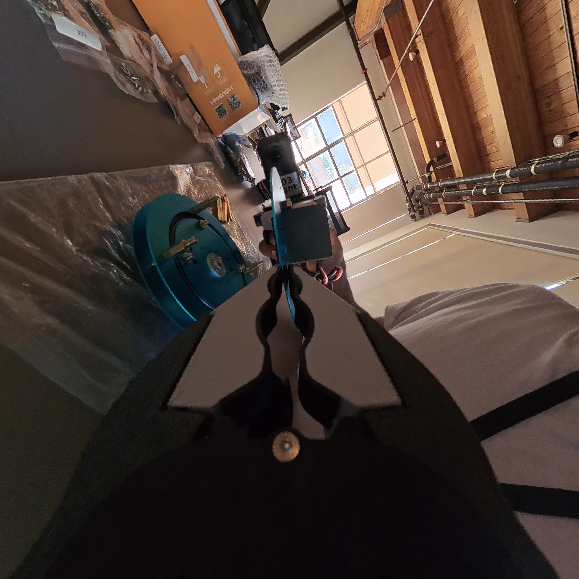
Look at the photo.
larger camera distance the black servo block at (305, 233) or the surface at (433, 194)	the surface at (433, 194)
camera range to the thin blue plate at (277, 219)	140 millimetres
spatial distance the black servo block at (305, 233) to the surface at (551, 454)	248 millimetres
est. distance the thin blue plate at (277, 219) to the surface at (237, 105)	352 millimetres
